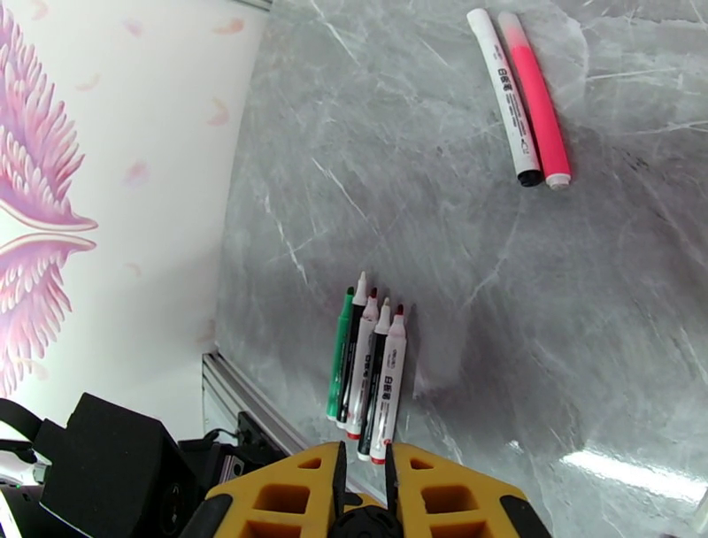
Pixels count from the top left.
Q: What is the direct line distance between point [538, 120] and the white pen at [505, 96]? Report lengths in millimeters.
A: 28 millimeters.
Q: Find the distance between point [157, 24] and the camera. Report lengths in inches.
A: 19.2 inches.
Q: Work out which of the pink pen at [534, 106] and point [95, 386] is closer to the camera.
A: The pink pen at [534, 106].
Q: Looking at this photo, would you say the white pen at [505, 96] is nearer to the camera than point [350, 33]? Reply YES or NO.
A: YES.
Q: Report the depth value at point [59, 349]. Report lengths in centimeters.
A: 48.3 centimeters.
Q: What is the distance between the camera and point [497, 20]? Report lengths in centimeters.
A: 21.5 centimeters.
